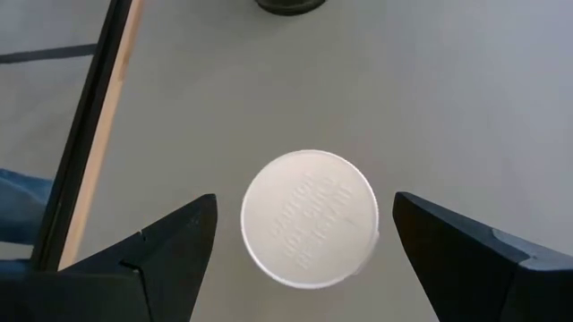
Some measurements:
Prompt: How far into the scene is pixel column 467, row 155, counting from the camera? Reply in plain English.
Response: Pixel column 467, row 155 sits 0.157m from the camera.

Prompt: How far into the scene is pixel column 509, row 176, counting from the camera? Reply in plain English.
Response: Pixel column 509, row 176 sits 0.150m from the camera.

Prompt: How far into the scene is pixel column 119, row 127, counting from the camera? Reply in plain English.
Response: Pixel column 119, row 127 sits 0.200m from the camera.

